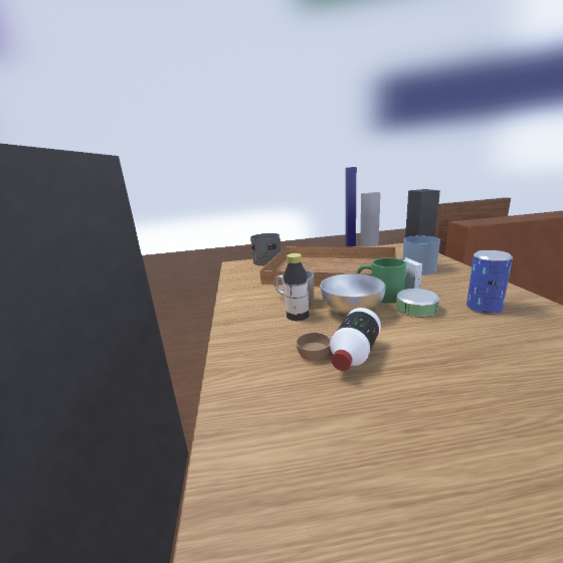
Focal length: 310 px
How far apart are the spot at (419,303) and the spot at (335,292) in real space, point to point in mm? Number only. 187
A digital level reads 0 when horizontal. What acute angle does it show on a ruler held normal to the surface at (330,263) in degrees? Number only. 90
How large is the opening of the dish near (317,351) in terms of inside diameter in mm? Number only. 58
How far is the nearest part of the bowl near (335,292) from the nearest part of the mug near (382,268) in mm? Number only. 10
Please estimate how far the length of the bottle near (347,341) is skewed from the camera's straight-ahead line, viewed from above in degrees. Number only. 30
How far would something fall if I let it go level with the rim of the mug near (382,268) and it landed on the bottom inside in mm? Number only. 86
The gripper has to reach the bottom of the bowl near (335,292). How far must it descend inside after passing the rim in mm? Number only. 60
